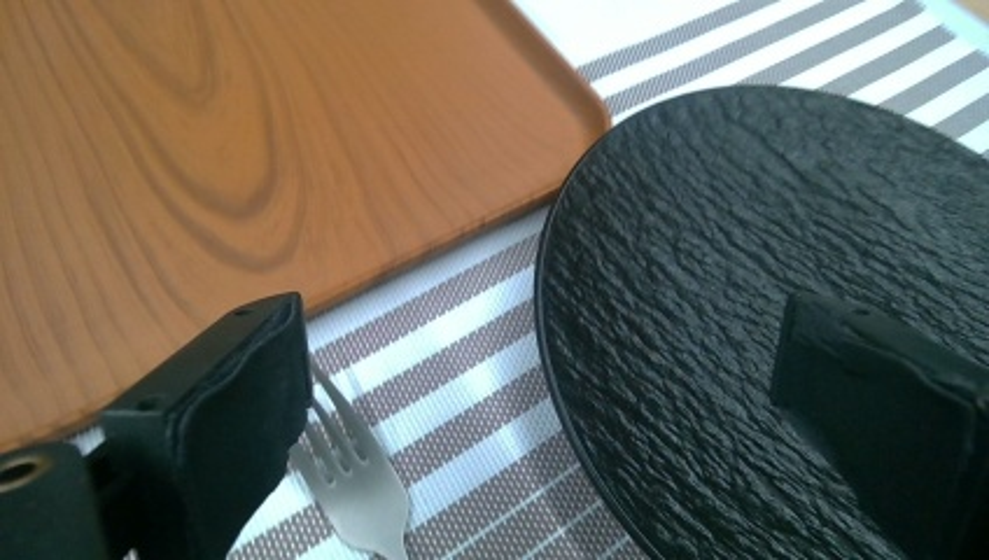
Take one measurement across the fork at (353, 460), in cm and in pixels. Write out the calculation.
True size ≈ 2.6 cm
Edge pixels: (307, 494), (379, 442)
Apparent size = sqrt((379 - 307)^2 + (494 - 442)^2) = 89 px
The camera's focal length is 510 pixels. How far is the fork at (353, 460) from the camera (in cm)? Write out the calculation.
Depth = focal length * true size / apparent size = 510 * 2.6 / 89 = 14.9 cm
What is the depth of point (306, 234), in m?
0.20
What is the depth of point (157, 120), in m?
0.22
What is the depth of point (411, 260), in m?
0.19
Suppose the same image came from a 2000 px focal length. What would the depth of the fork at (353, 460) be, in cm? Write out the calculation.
Depth = focal length * true size / apparent size = 2000 * 2.6 / 89 = 58.4 cm
